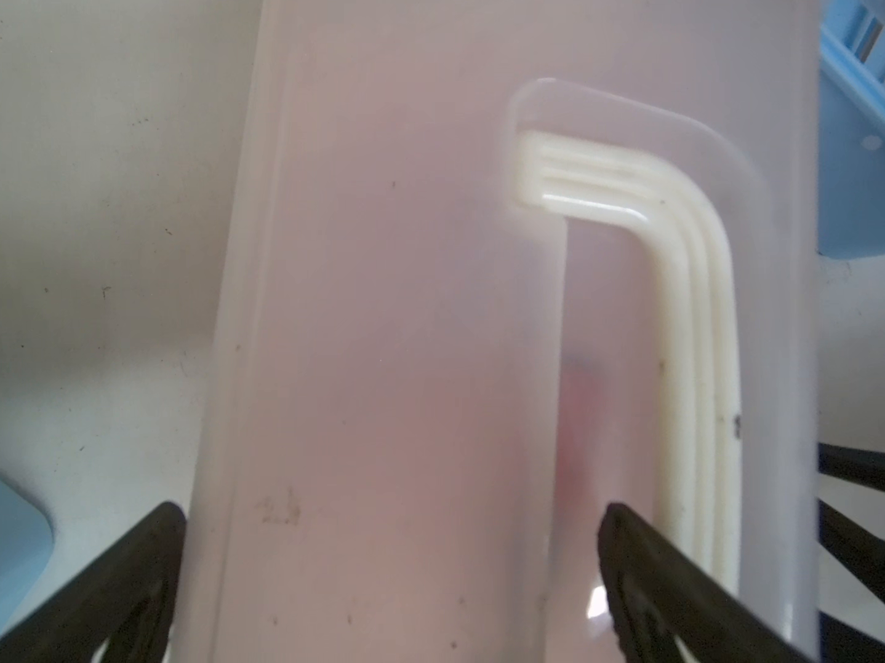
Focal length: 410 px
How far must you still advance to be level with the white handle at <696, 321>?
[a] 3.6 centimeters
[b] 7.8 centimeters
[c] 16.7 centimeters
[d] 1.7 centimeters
[d]
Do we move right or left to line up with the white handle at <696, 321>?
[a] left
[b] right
[b]
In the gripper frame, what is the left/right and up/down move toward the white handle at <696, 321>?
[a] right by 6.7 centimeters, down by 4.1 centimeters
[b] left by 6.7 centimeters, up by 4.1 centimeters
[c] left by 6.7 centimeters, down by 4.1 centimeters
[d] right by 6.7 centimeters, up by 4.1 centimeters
[d]
